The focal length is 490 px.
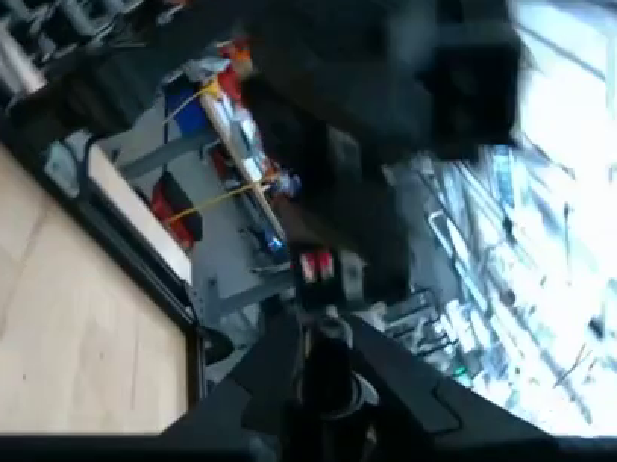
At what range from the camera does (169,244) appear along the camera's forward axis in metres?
0.81

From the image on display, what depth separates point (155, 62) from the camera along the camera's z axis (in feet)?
1.59

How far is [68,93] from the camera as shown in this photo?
474 millimetres

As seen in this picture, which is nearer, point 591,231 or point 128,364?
point 128,364

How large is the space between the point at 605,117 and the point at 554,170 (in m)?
0.58

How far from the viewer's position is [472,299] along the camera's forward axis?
468.2 cm

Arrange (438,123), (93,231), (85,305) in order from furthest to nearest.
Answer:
1. (93,231)
2. (85,305)
3. (438,123)

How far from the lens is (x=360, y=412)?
81 millimetres

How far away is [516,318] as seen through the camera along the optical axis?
14.378 ft

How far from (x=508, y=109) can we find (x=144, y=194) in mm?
2598

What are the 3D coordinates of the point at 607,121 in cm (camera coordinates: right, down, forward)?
(212.5, -77.7, 369.8)

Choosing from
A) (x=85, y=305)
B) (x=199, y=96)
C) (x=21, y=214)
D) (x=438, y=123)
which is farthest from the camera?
(x=199, y=96)

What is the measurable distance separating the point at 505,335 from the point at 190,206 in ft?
10.49

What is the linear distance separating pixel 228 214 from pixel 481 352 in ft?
8.76

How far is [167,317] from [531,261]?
13.730 feet

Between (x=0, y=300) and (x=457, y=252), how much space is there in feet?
15.70

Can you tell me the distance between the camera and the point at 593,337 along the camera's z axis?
12.559 feet

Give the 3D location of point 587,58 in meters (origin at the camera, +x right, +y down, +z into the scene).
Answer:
(2.051, -1.275, 3.827)

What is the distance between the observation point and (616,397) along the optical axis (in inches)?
143.46

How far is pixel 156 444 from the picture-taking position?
1.31 inches

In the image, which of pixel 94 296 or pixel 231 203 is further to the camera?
pixel 231 203

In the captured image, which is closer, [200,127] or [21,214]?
[21,214]

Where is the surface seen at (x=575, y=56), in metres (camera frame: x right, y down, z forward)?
(2.003, -1.314, 3.903)
